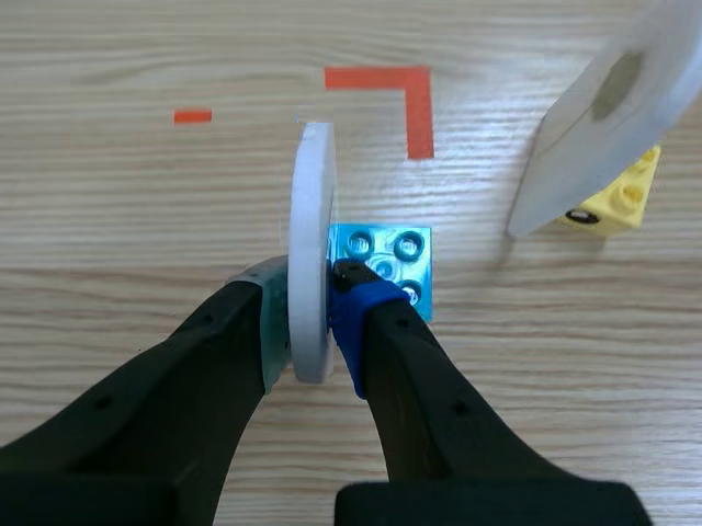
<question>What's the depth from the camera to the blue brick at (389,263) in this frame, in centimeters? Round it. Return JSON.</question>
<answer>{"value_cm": 14}</answer>
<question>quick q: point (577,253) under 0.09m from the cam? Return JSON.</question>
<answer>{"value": false}</answer>
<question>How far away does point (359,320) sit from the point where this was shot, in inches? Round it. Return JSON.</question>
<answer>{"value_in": 4}</answer>
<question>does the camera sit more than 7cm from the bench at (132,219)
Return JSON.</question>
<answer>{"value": true}</answer>
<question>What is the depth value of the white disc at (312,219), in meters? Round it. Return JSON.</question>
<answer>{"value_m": 0.09}</answer>
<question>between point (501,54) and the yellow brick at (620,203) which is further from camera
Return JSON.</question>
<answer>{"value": "point (501,54)"}</answer>
